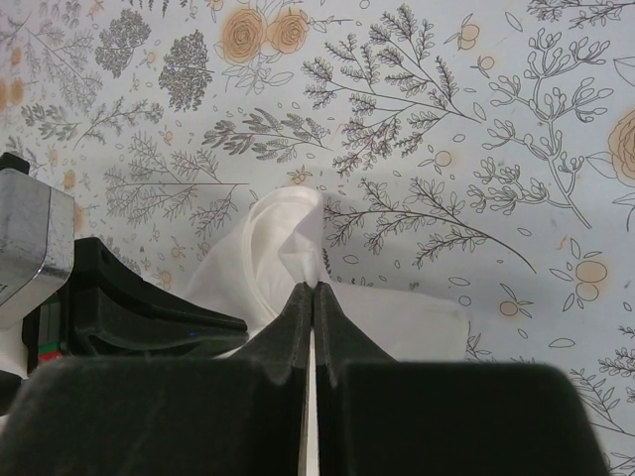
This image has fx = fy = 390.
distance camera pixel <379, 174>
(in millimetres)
239
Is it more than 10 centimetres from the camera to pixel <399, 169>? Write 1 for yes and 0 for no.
1
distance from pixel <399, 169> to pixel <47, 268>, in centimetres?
18.1
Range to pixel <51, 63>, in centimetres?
40.0
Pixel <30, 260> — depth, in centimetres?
12.1
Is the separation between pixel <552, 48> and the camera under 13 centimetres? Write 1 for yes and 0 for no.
0
